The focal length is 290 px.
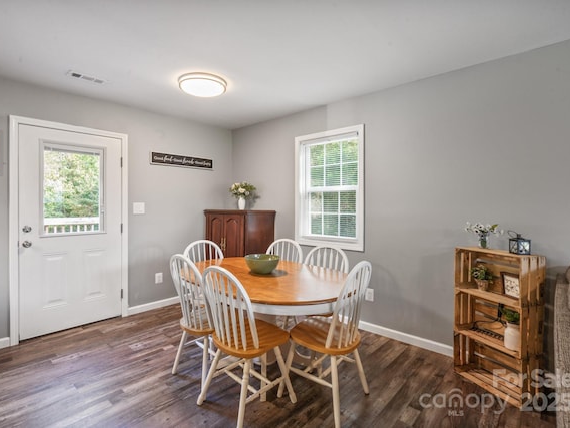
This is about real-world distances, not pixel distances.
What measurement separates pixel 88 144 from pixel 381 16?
2.93 m

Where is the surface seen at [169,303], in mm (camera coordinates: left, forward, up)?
(1470, 3632, -1135)

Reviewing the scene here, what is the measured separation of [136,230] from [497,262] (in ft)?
11.6

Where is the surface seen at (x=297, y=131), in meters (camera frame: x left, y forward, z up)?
(-0.14, 3.55, 1.01)

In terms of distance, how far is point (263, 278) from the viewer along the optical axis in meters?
2.18

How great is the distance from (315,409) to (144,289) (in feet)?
8.19

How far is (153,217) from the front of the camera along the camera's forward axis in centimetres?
350

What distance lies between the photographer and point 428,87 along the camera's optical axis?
2575 mm

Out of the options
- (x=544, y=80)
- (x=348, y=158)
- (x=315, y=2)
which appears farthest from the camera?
(x=348, y=158)

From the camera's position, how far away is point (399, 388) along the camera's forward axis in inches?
80.1

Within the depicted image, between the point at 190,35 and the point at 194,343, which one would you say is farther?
the point at 194,343

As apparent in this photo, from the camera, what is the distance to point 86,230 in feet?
9.77

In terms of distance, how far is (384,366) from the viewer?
232 cm

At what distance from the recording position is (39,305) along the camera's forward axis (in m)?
2.68

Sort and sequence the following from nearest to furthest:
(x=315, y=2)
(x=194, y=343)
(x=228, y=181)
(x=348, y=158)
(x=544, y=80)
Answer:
(x=315, y=2)
(x=544, y=80)
(x=194, y=343)
(x=348, y=158)
(x=228, y=181)

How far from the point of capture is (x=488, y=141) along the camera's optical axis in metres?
2.30

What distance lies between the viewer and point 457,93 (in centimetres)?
243

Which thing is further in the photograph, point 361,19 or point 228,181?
point 228,181

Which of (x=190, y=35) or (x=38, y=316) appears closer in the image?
(x=190, y=35)

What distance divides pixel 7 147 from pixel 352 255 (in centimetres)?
338

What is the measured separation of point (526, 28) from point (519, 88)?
0.43 metres

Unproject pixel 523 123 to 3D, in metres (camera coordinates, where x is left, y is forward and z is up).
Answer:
(-1.73, 2.16, 0.66)

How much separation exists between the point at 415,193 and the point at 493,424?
1693 mm
